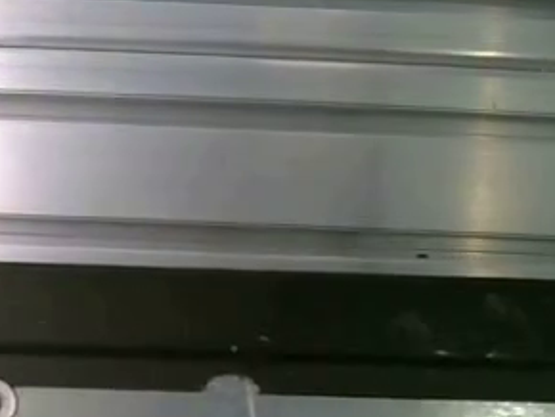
**Depth of point (435, 307) from the viewer in centimeters?**
7.3

**depth of point (77, 41)
Answer in centimeters.**
24.6

**how far apart point (435, 307) and point (43, 301)
Answer in centimeters.**
3.7

**I want to know how far point (467, 18) is from the camera. Answer in centimeters.**
26.2

**Is it the case that point (467, 98) is closer to the camera than point (161, 408)?**
No.

